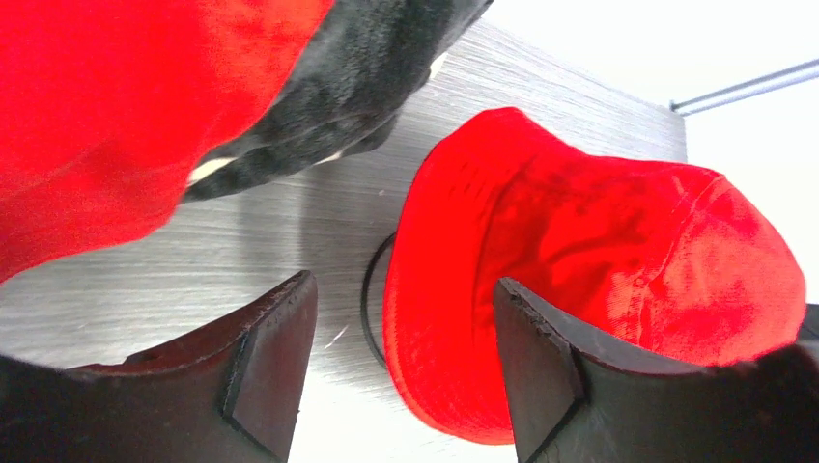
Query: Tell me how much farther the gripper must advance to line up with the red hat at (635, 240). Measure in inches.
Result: ~1.0 in.
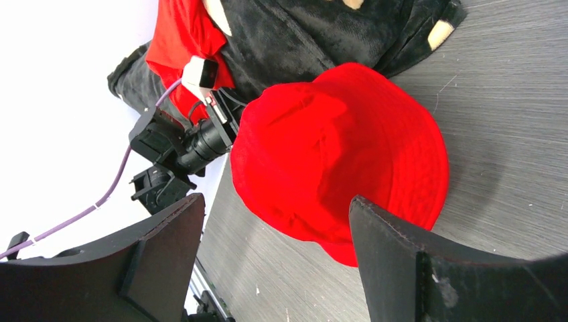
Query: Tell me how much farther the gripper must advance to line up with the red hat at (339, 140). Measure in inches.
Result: ~3.3 in.
